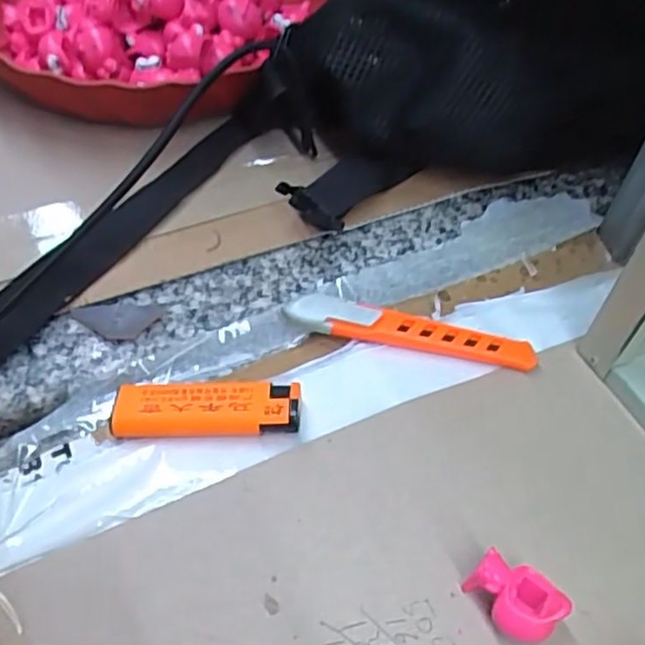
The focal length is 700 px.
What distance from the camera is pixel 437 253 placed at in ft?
1.26

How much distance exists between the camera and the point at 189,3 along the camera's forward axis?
391 mm

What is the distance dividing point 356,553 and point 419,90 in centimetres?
23.1

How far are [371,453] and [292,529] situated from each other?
47mm

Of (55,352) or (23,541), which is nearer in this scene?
(23,541)

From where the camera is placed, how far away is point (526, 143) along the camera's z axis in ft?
1.28

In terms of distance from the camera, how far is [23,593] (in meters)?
0.27

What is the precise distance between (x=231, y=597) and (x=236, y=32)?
0.31 metres

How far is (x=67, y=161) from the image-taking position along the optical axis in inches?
15.77

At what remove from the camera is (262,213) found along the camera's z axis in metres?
0.39

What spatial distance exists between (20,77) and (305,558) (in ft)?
0.97

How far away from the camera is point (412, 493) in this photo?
0.29 m

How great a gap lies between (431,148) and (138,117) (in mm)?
166

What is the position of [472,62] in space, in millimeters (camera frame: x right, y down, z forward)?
(77, -133, 355)

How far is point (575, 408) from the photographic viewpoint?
0.33 metres

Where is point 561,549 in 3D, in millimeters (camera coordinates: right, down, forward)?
(96, 91, 284)

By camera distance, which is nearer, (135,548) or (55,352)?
(135,548)

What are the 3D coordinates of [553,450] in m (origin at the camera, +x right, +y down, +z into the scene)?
(0.102, 0.056, 0.312)

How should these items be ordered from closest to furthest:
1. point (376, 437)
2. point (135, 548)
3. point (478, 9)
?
point (135, 548), point (376, 437), point (478, 9)

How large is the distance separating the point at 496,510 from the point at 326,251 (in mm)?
163

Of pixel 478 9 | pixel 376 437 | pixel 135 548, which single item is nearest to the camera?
pixel 135 548

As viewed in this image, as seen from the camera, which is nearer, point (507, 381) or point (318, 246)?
point (507, 381)

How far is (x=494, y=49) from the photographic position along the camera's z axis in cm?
35.7
